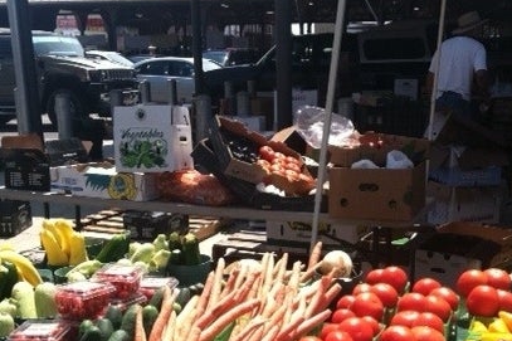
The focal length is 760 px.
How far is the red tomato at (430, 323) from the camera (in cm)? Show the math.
Opposite edges: (414, 321), (445, 329)
Real span ≈ 11.4 cm
Span in the image = sqrt((445 - 414)^2 + (329 - 321)^2) = 32 px
Depth = focal length * real span / span in the image = 760 * 11.4 / 32 = 270.8 cm
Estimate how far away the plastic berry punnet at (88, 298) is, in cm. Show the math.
Opposite edges: (54, 300), (115, 290)
Real span ≈ 23.2 cm
Span in the image = sqrt((115 - 54)^2 + (300 - 290)^2) = 62 px
Depth = focal length * real span / span in the image = 760 * 23.2 / 62 = 284.4 cm
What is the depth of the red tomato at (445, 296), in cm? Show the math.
Opposite edges: (433, 289), (457, 308)
Real span ≈ 12.0 cm
Span in the image = sqrt((457 - 433)^2 + (308 - 289)^2) = 31 px
Depth = focal length * real span / span in the image = 760 * 12.0 / 31 = 294.2 cm
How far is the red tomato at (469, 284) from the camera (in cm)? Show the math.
Opposite edges: (456, 290), (484, 271)
Real span ≈ 13.9 cm
Span in the image = sqrt((484 - 456)^2 + (290 - 271)^2) = 34 px
Depth = focal length * real span / span in the image = 760 * 13.9 / 34 = 310.7 cm
